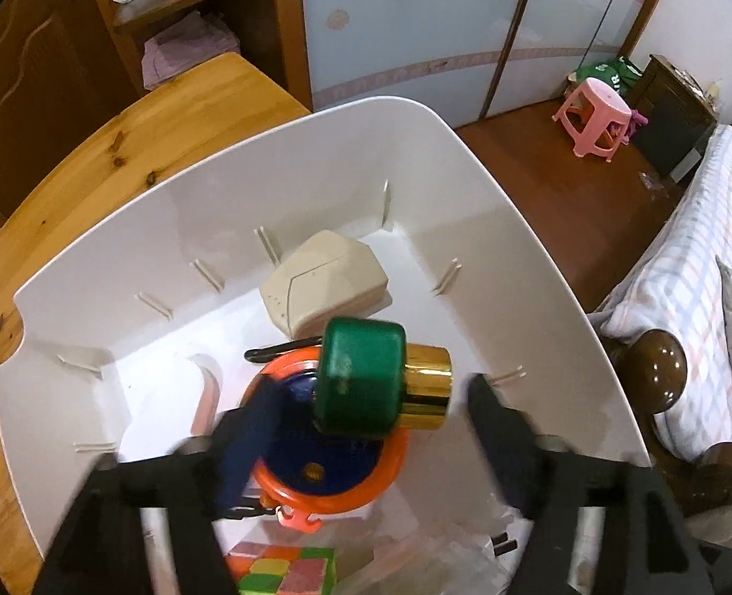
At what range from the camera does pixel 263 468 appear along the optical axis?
4.65 inches

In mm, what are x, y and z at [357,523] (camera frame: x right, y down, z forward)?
(-5, 117, 139)

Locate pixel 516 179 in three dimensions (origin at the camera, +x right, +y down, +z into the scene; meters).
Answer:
(0.554, -0.434, 1.056)

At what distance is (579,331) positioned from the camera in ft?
0.305

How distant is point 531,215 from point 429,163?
104.8cm

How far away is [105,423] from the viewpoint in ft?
0.474

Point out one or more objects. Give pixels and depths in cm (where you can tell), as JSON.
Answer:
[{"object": "colourful cube", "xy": [284, 578]}, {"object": "beige box", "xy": [324, 285], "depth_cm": 15.6}, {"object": "pink stool", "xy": [592, 115]}, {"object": "cupboard", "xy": [422, 18], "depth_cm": 58.8}, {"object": "white plastic bin", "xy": [475, 195], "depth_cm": 11.6}]

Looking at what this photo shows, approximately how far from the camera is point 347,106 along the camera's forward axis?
0.116m

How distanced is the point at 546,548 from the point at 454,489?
0.389ft

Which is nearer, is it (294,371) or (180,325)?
(294,371)

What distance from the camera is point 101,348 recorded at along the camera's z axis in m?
0.153

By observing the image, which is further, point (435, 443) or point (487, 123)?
point (487, 123)

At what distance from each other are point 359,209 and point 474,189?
8.0 cm

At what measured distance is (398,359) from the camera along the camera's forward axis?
9.9cm

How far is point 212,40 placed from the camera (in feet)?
1.975

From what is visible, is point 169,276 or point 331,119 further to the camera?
point 169,276

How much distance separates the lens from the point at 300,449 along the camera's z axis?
0.400 ft

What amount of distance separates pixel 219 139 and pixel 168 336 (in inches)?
6.44
